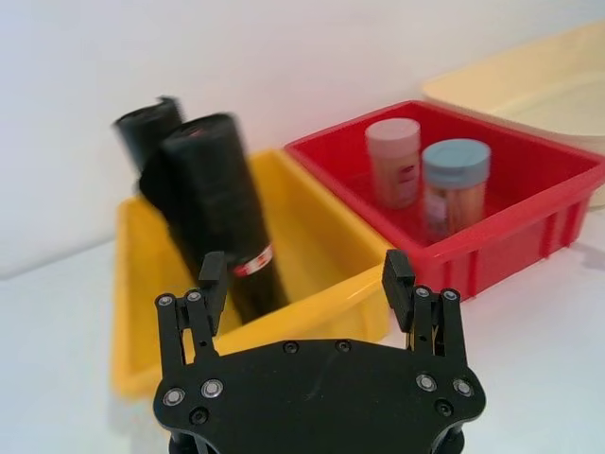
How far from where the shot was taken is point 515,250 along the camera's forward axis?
0.32 metres

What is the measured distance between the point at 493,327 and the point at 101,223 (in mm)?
486

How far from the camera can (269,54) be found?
1.557 ft

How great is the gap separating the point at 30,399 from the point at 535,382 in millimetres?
415

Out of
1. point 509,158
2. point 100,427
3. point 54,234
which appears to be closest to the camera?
point 100,427

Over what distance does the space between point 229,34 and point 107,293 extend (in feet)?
1.11

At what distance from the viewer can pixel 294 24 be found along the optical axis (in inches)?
18.33

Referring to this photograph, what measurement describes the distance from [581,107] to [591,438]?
0.51m

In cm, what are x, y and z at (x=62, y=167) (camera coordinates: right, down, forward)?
(-29.2, -7.4, 45.2)

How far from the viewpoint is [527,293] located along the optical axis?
32.0 cm

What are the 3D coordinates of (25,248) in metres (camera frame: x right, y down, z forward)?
(-0.360, 0.026, 0.482)

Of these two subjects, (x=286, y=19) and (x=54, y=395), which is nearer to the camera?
(x=54, y=395)

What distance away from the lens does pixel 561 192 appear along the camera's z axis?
0.30 metres

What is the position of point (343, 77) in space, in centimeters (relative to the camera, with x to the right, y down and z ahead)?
(6.0, -21.4, 52.5)

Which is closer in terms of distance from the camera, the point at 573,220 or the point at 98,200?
the point at 573,220

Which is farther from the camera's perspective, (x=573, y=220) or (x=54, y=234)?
(x=54, y=234)

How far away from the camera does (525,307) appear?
30.8cm

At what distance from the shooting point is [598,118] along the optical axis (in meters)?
0.52

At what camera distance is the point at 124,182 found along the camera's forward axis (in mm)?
495

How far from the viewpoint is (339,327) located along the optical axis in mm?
275

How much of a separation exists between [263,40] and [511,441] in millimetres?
472

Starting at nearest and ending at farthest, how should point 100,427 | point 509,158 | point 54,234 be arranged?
point 100,427 < point 509,158 < point 54,234

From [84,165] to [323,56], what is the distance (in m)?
0.34
